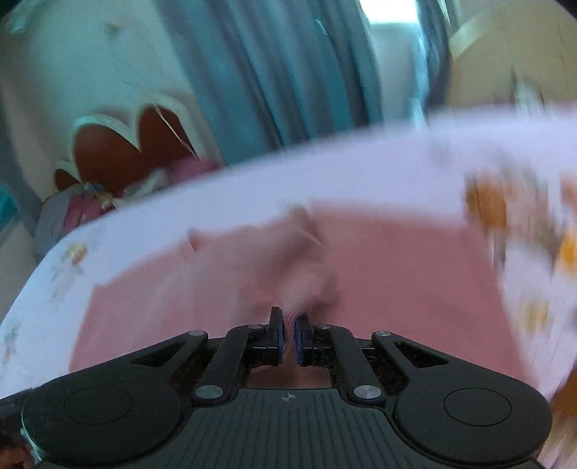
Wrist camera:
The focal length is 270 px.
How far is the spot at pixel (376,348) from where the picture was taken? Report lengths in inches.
~3.4 inches
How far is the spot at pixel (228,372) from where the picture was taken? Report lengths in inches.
~2.6 inches
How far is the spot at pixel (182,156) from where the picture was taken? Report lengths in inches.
~52.7 inches
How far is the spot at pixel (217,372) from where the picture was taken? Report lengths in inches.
~2.6 inches
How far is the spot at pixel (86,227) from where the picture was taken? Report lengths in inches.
~23.1 inches
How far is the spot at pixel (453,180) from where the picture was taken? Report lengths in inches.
~11.0 inches
